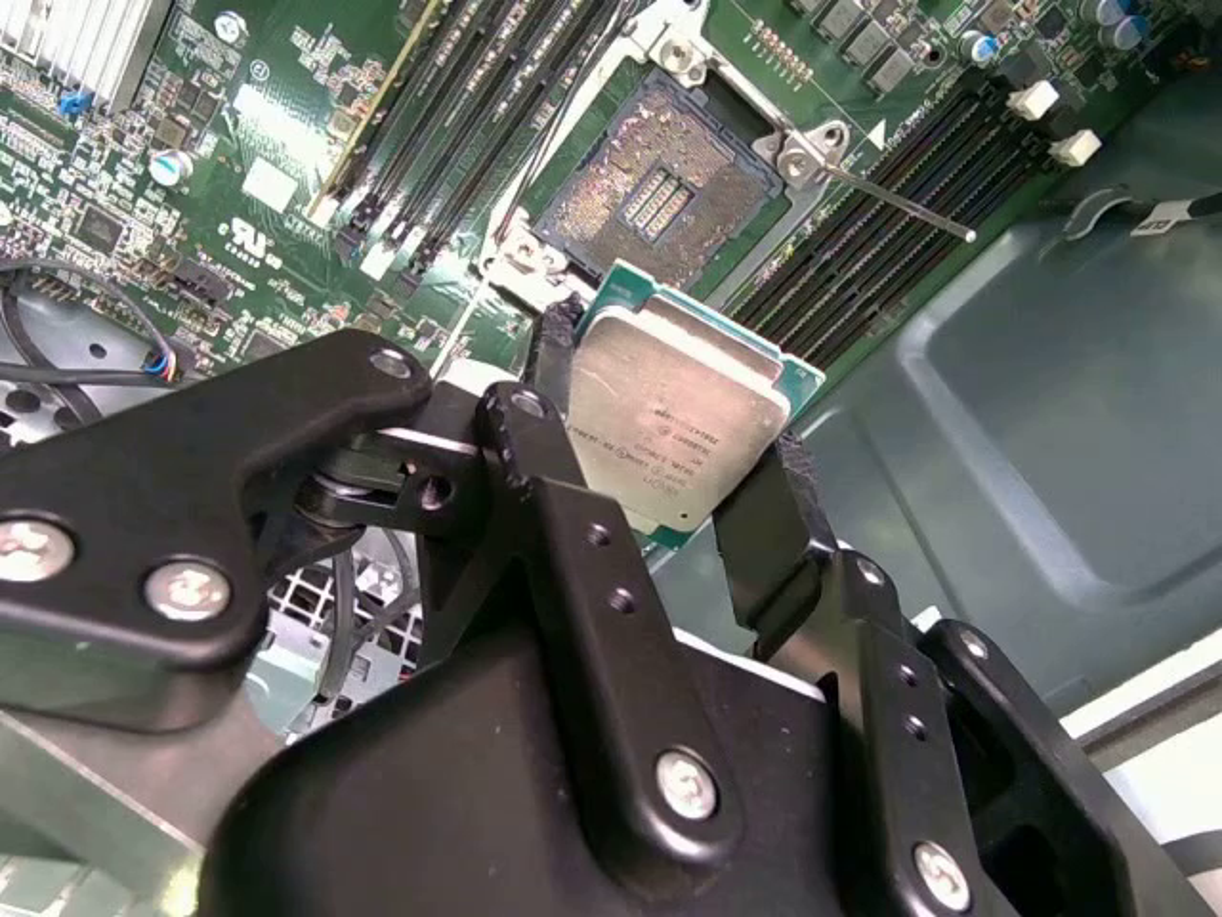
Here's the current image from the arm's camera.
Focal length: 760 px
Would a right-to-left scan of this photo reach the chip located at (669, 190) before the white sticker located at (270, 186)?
yes
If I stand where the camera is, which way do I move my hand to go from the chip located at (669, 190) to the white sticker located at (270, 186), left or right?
left
